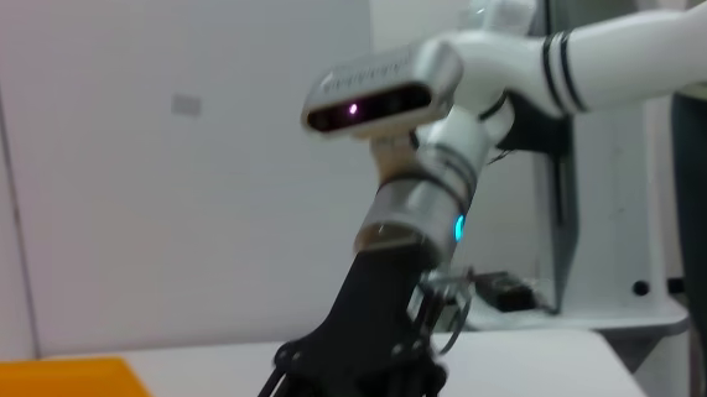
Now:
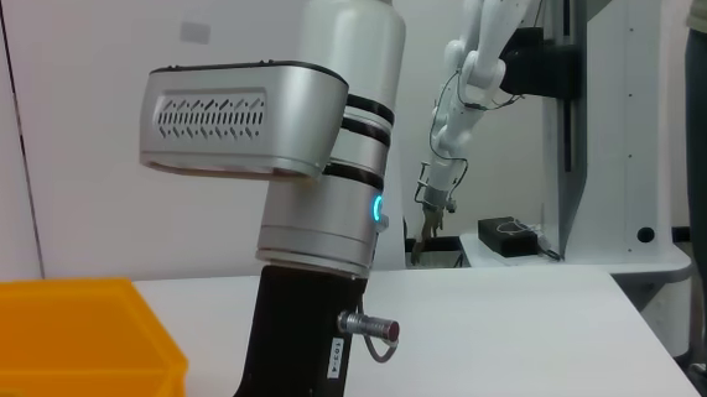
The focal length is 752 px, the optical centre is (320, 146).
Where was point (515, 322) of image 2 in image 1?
[510, 389]
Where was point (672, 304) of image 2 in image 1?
[671, 358]
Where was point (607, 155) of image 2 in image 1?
[598, 208]
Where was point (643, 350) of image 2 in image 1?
out of view
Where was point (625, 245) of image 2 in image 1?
[621, 298]
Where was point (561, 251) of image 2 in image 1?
[557, 305]
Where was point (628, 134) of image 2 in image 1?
[618, 187]
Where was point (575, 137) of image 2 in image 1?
[566, 191]
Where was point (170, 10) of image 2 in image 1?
[163, 82]
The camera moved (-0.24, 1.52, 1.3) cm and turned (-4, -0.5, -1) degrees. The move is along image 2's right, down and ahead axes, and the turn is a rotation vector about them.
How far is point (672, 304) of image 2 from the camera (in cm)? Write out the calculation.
In image 1: (671, 358)
Lens distortion: small
Corrected for the turn = (671, 358) rotated by (4, 0.5, 1) degrees = (670, 309)
Shift in y = 309 - 304 = 5 px, too small to triangulate
Depth: about 199.1 cm
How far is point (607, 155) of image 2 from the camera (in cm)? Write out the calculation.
In image 1: (598, 208)
Lens distortion: small
Corrected for the turn = (598, 208) rotated by (4, 0.5, 1) degrees = (604, 160)
Shift in y = 160 - 155 = 5 px, too small to triangulate
Depth: about 195.2 cm
